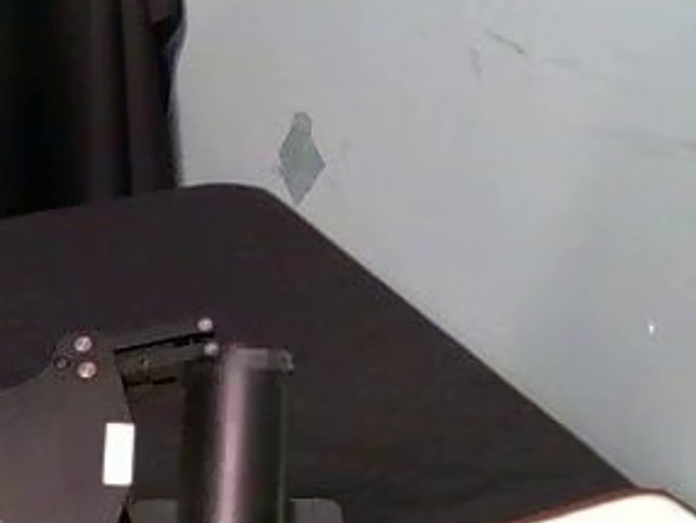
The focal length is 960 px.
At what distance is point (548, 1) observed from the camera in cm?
47.5

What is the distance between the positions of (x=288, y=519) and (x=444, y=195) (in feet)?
1.430

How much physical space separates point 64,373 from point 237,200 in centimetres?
46.8

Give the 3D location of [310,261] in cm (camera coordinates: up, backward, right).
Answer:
(0.0, -66.2, -2.7)

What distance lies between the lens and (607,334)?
0.488 m

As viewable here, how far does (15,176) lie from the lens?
3.022ft

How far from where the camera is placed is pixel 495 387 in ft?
1.772

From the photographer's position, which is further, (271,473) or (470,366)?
(470,366)

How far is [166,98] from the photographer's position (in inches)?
35.67

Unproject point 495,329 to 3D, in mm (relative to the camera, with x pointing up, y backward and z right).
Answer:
(-38, -561, 80)

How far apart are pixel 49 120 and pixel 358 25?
1.382 feet

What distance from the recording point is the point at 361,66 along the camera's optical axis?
625 millimetres

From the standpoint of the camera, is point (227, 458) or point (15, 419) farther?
point (15, 419)

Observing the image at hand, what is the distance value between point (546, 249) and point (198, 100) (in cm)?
44.7

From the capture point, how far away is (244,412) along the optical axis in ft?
0.508

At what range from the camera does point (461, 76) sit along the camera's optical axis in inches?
21.38

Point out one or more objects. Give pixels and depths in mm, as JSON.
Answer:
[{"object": "marker", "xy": [232, 482], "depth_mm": 151}]

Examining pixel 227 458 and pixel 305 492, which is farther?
pixel 305 492
